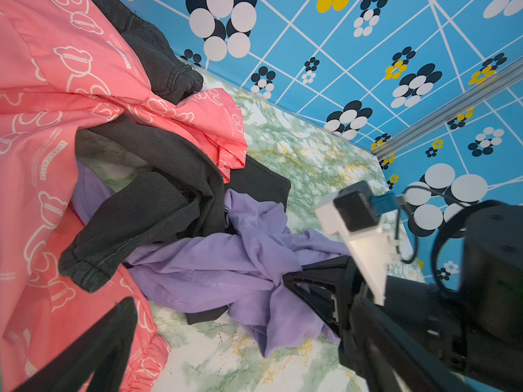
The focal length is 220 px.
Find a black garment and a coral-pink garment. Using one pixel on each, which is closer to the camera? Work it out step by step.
Black garment: at (169, 204), depth ≈ 24.3 cm
Coral-pink garment: at (12, 53), depth ≈ 20.0 cm
Compare the depths: 20.0 < 24.3
Answer: coral-pink garment
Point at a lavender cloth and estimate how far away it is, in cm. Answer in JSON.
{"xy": [199, 274], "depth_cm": 25.7}
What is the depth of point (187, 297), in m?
0.254
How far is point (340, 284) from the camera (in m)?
0.204
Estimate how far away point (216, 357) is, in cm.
28.7
